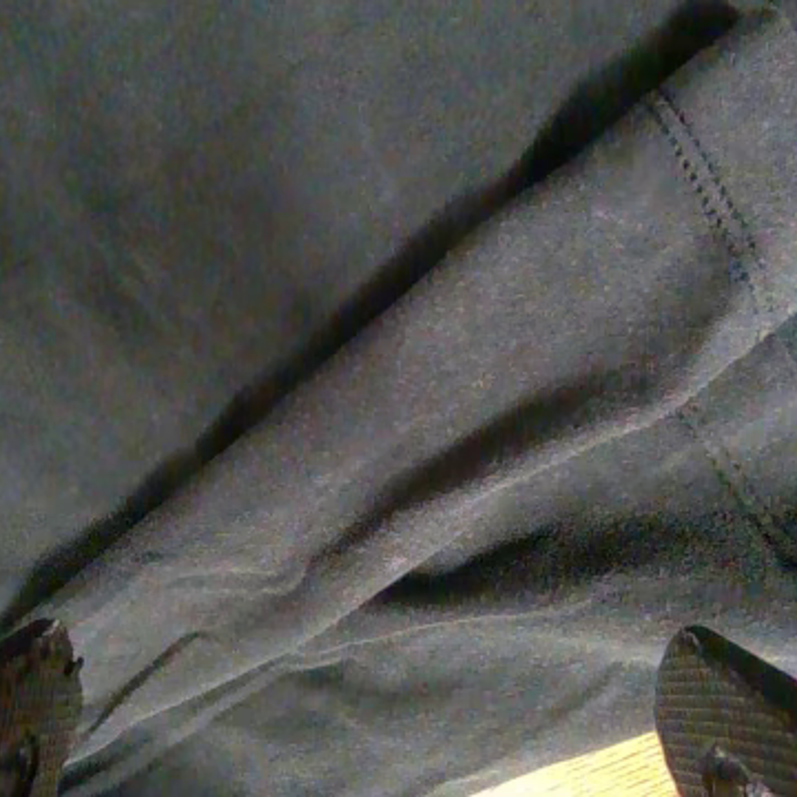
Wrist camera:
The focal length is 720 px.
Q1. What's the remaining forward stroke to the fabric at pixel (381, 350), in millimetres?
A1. 76

